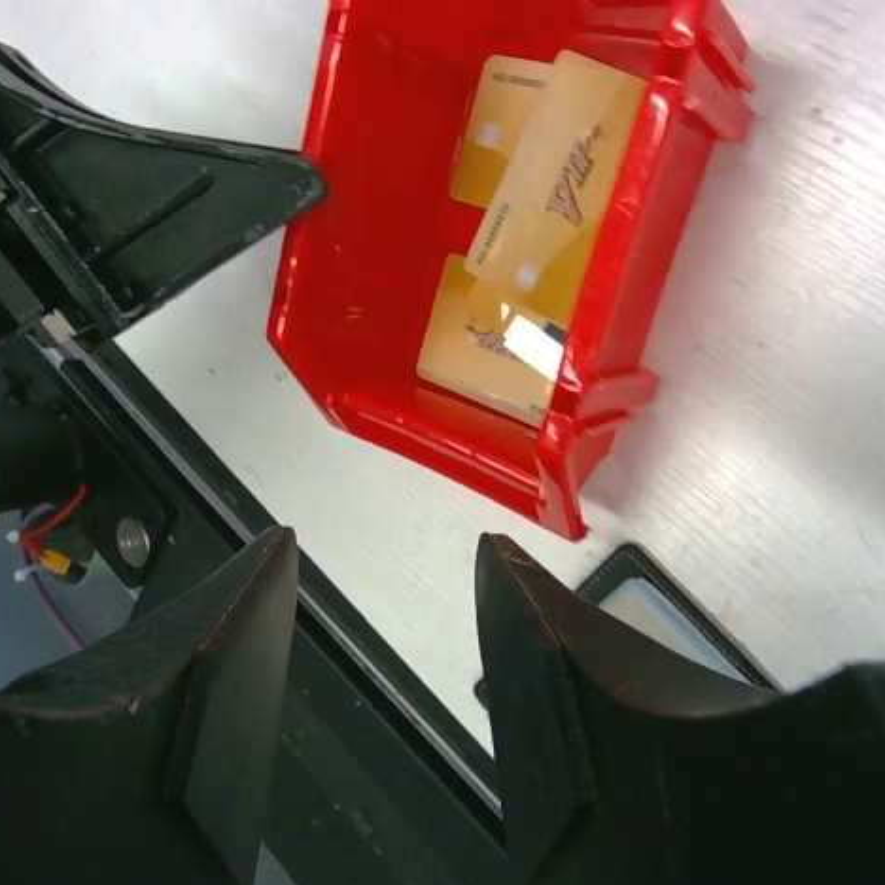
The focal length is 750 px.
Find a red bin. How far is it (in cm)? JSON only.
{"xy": [399, 65], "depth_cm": 25.5}
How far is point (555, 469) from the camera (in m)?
0.22
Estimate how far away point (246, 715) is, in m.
0.10
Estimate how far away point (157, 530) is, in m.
0.43
